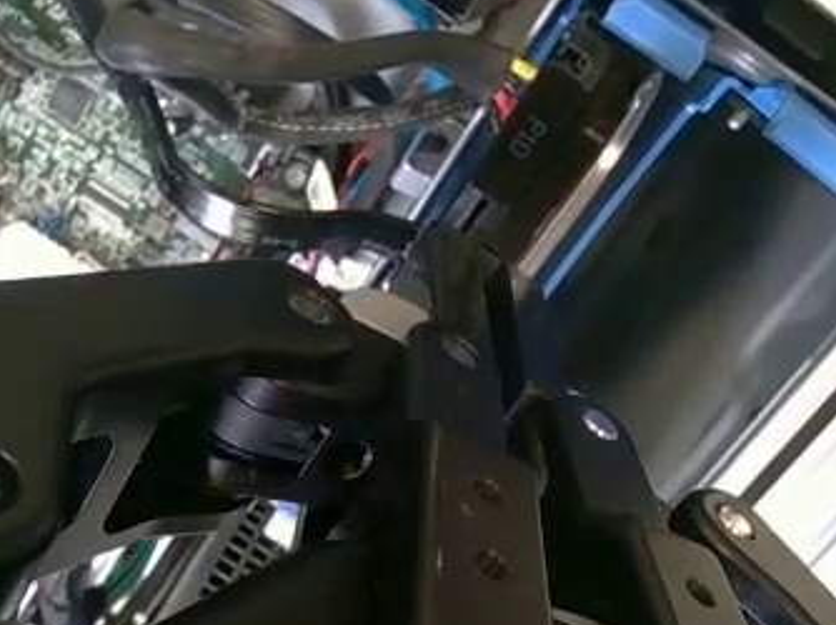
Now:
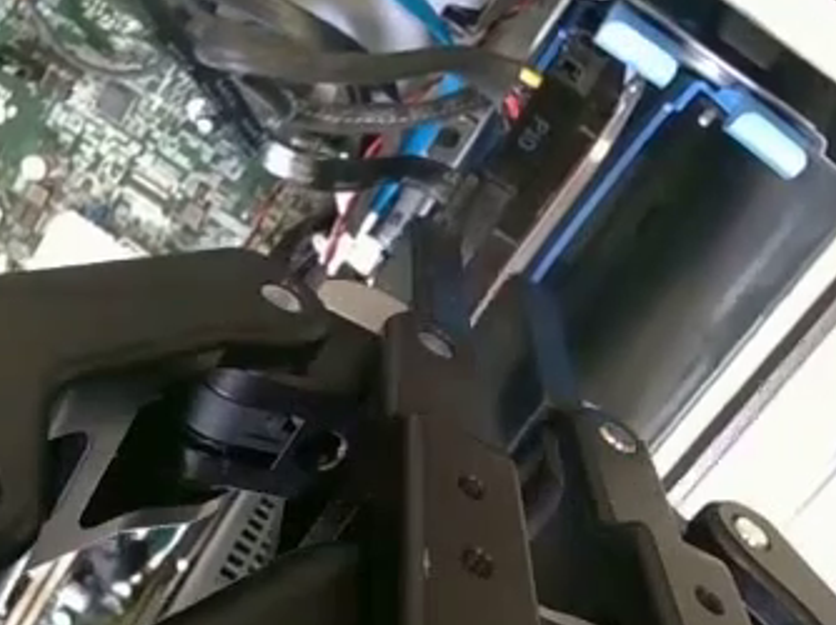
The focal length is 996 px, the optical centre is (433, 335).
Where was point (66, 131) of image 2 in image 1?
[15, 134]
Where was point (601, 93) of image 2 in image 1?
[610, 89]
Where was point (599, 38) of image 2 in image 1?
[608, 20]
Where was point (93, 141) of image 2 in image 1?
[46, 145]
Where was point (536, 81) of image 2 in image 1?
[531, 73]
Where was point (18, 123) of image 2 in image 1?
out of view
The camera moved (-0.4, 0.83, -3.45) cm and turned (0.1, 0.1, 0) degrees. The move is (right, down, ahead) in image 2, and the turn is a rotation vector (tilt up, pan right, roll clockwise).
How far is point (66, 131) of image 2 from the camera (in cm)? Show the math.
In image 1: (15, 134)
Lens distortion: small
Without the rotation = (15, 134) rotated by (-0.1, -0.1, 0) degrees = (13, 136)
Shift in x = 13 - 66 = -53 px
Pixels from centre = 13 - 433 = -420 px
Depth = (focal length * move right - pixels from centre * move ahead) / shift = (996 * (-0.4) - (-420) * (-3.45)) / (-53) = (-398.4 - 1449) / (-53) = -1847.4 / (-53) = 34.9 cm
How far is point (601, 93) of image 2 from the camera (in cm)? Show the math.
In image 1: (610, 89)
Lens distortion: small
Without the rotation = (610, 89) rotated by (-0.1, -0.1, 0) degrees = (608, 91)
Shift in x = 608 - 601 = 7 px, too small to triangulate
Estimated depth: about 19.8 cm
